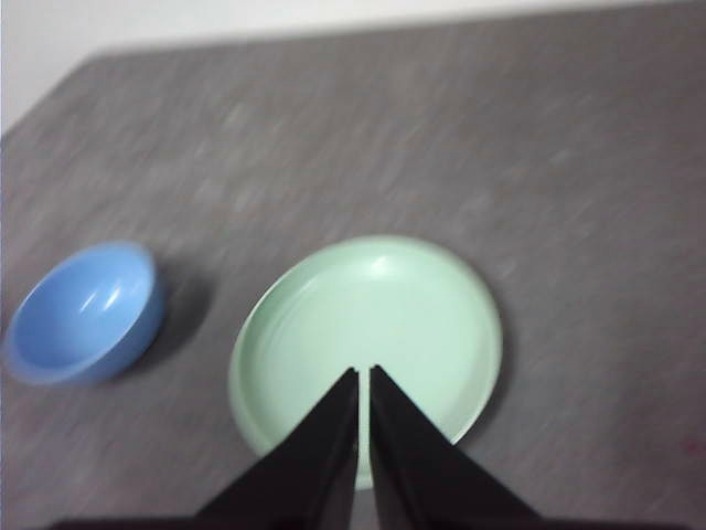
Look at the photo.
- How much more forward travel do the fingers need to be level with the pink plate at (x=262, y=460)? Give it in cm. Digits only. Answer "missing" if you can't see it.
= missing
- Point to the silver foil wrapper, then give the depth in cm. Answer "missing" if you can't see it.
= missing
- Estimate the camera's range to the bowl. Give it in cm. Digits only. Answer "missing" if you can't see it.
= 47.5
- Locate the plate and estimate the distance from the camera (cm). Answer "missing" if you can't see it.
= (x=371, y=331), 39.8 cm
